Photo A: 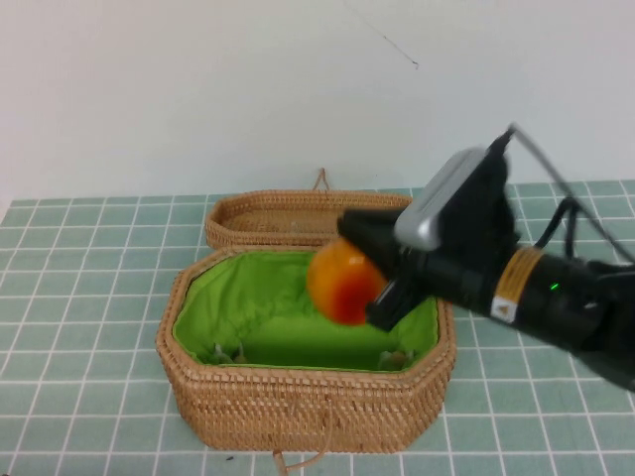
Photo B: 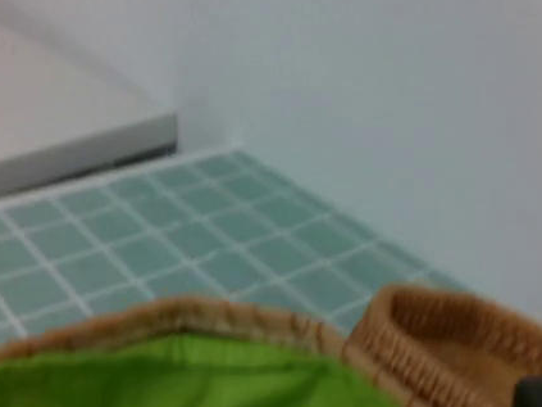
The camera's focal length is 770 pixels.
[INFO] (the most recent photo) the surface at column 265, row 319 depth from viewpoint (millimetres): 258
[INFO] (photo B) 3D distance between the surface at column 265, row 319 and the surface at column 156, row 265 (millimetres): 204
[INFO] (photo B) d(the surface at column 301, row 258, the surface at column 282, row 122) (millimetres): 115
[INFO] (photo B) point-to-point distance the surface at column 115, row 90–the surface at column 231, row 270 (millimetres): 264
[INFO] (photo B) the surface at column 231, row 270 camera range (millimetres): 452
